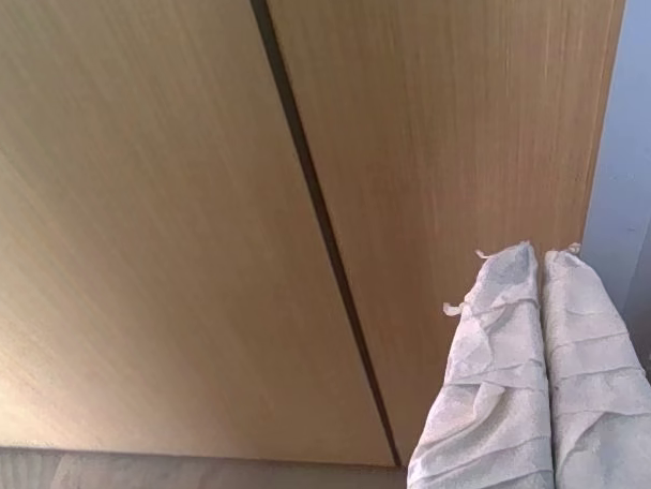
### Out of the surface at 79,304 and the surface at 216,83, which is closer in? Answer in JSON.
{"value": "surface at 216,83"}

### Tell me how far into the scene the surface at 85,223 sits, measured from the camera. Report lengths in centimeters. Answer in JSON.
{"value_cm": 48}

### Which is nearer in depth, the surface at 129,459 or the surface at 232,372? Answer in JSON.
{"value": "surface at 232,372"}

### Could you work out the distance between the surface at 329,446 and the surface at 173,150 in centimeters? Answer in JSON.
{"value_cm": 43}

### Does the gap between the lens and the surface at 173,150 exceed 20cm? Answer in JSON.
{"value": true}

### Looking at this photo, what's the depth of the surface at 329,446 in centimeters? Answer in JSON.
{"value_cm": 73}

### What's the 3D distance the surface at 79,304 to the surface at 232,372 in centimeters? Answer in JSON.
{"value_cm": 13}

